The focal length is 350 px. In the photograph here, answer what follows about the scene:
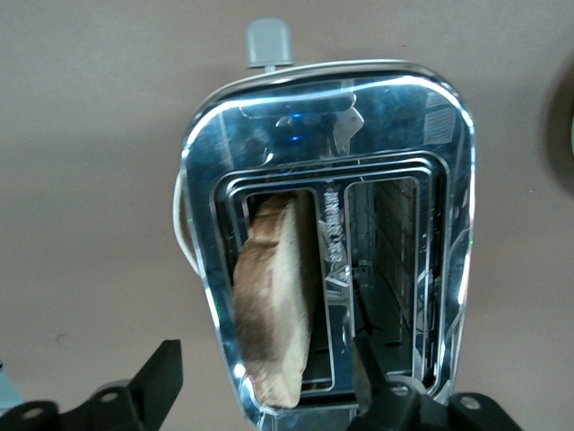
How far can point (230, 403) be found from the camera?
19.05 inches

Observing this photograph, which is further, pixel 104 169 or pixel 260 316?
pixel 104 169

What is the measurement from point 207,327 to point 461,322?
1.020 ft

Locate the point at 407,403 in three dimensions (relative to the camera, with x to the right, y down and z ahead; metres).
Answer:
(0.035, 0.054, 0.102)

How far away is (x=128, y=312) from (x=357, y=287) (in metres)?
0.31

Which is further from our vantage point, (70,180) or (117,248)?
(117,248)

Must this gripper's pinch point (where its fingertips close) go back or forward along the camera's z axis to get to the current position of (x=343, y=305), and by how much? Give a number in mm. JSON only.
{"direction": "forward", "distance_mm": 38}

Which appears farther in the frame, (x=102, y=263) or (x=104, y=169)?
(x=102, y=263)

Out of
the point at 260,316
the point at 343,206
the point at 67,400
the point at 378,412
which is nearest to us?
the point at 378,412

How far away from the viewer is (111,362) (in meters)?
0.46

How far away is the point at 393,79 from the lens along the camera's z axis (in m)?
0.15

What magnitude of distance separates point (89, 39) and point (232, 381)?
31.6 cm

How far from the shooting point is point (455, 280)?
196mm

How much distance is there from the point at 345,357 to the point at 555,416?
48.0 centimetres

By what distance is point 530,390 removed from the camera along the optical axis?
1.557ft

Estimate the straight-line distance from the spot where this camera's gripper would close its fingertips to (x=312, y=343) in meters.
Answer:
0.06

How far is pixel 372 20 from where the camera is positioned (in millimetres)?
306

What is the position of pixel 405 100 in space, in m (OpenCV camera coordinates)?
(0.053, -0.054, 0.158)

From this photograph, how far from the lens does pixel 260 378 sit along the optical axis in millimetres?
163

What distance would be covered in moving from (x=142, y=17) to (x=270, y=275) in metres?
0.28

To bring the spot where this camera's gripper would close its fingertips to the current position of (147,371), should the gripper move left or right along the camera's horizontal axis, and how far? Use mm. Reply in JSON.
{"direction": "left", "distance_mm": 41}

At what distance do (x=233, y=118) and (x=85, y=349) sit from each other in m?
0.43

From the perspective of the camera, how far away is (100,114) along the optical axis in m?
0.34

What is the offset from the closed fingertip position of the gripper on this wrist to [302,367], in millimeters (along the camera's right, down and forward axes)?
(18, 24, 38)

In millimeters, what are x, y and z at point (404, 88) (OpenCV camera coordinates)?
(51, -59, 156)

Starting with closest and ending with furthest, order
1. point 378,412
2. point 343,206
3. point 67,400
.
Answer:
point 378,412 → point 343,206 → point 67,400

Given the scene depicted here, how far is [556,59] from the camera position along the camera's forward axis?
0.32 m
